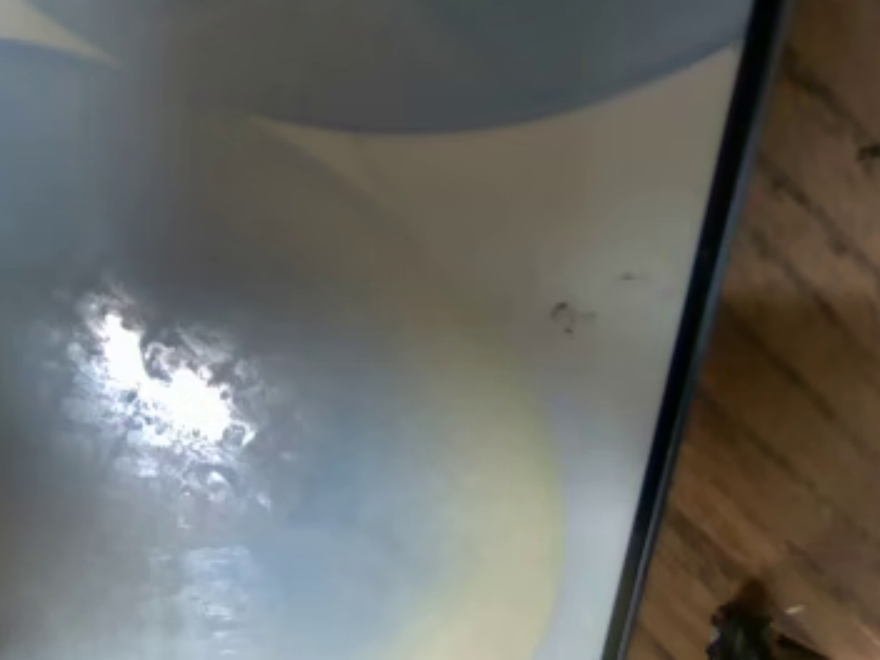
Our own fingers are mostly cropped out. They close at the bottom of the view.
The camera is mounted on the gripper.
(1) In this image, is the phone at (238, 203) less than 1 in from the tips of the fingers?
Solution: No.
